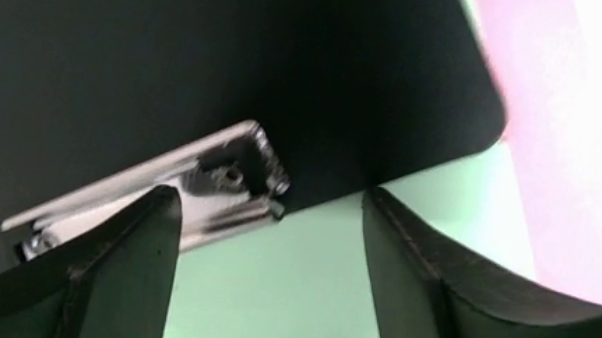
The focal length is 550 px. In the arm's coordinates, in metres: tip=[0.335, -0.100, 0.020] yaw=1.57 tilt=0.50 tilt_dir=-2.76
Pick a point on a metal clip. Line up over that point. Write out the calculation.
Metal clip: pixel (229, 178)
Spot straight below the gripper: (272, 192)
Error right in the picture ≈ -0.012 m
Error up in the picture ≈ 0.003 m
Picture right, in the arm's axes = (cos(yaw), sin(yaw)) = (cos(1.57), sin(1.57)) = (0.001, 1.000)
Picture up, in the arm's axes = (-sin(yaw), cos(yaw)) = (-1.000, 0.001)
Move = error right × picture right + error up × picture up = -0.012 × (0.001, 1.000) + 0.003 × (-1.000, 0.001) = (-0.003, -0.012) m
Target = tip + move = (0.335, -0.100) + (-0.003, -0.012) = (0.332, -0.112) m
Length of the move = √((-0.003)² + (-0.012)²) = 0.012 m
Lined up already (within 0.02 m)? 0.012 < 0.02, so yes
